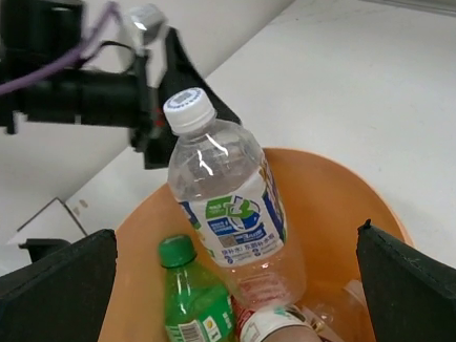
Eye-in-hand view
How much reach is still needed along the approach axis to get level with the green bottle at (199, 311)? approx. 6.1 centimeters
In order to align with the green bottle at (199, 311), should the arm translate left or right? left
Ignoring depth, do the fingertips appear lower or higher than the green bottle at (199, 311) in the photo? higher
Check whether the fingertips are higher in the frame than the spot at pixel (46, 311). yes
